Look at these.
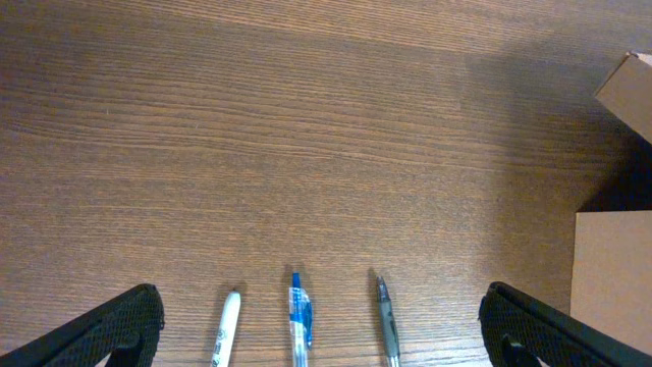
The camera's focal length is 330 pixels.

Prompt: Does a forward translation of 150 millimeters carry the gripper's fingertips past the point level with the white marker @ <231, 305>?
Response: yes

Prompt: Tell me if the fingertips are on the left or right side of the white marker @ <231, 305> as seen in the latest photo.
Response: right

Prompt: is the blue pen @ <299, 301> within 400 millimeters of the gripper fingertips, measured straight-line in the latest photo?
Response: yes

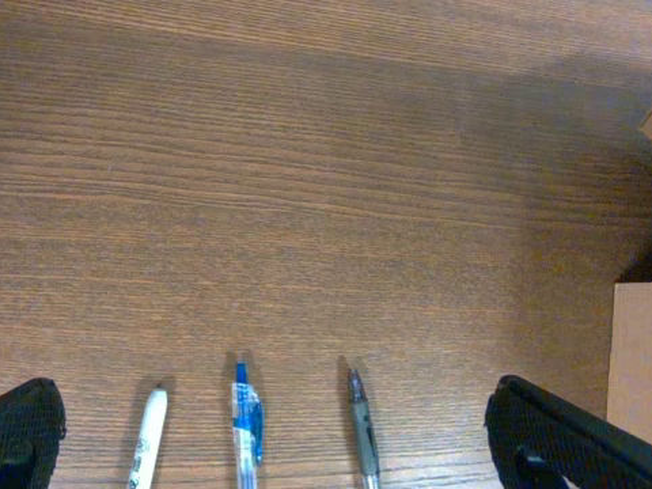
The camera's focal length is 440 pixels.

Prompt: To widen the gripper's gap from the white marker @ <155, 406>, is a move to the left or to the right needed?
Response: right

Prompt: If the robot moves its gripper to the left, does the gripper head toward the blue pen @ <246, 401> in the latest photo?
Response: yes

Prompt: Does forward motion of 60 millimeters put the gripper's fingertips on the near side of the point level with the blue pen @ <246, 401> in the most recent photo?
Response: yes

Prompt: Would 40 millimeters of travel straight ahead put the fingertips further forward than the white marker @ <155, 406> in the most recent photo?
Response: no

